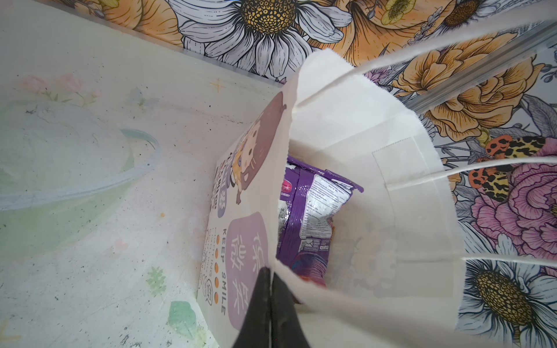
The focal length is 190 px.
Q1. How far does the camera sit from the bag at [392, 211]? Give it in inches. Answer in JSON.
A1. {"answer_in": 9}

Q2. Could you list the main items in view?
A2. A white printed bag, a purple packet, a translucent rounded object, a floral-patterned backdrop and dark gripper tips.

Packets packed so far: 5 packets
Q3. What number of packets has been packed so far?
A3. 5 packets

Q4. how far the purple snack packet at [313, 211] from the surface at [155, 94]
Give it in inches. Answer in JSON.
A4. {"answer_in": 13}

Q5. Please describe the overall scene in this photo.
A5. A white bag with printed cartoon artwork stands open on a pale surface, and a purple packet lies inside it. A translucent, rounded object rests on the left, while fabric or paper with a bold floral pattern fills the background. Dark gripper tips are visible at the bottom edge.

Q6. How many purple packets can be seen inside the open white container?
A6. There is one purple packet inside it.

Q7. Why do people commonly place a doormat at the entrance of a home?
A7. A doormat allows people to wipe dirt and moisture from their shoes before entering.

